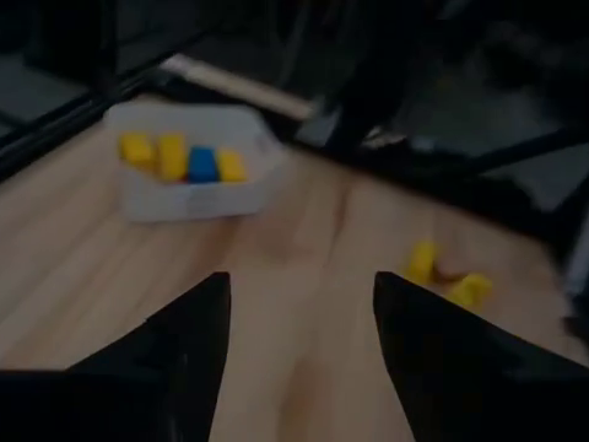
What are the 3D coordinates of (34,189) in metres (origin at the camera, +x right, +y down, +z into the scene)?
(-0.306, -0.037, 0.447)

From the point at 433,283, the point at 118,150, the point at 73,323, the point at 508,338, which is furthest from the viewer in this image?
the point at 433,283

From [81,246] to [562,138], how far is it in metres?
0.645

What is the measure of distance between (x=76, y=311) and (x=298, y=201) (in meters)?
0.321

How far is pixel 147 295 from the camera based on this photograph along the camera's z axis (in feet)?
1.267

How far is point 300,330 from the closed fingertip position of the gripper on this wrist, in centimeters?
31.1

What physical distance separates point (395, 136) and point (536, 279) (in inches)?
12.97

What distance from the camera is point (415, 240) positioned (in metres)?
0.579

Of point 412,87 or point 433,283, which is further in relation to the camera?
point 412,87

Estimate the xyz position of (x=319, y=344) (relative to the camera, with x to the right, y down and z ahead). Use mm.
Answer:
(25, 124, 402)

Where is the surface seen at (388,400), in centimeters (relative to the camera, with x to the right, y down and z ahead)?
(8.8, 17.0, 37.8)

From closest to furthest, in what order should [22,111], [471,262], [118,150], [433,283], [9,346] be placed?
[9,346]
[118,150]
[433,283]
[471,262]
[22,111]

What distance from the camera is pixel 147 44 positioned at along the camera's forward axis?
292.3 cm

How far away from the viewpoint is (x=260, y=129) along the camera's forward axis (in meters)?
0.542

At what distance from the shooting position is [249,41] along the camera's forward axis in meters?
3.363

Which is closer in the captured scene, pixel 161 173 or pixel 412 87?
pixel 161 173

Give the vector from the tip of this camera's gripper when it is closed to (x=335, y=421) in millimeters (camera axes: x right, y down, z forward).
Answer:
(33, 155, 237)

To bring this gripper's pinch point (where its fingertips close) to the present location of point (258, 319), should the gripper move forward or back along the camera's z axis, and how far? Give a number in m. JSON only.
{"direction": "forward", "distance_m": 0.293}

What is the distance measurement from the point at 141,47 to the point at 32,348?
3044 millimetres

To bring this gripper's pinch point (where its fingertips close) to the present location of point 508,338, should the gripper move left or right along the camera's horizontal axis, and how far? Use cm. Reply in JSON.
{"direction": "right", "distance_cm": 3.4}

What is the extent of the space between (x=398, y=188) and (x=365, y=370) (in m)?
0.358

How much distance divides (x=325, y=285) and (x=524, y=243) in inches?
14.97

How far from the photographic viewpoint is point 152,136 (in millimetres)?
510

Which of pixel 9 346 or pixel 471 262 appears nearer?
pixel 9 346

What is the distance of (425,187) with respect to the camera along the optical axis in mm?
669

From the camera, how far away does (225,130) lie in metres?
0.549

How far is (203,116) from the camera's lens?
1.736ft
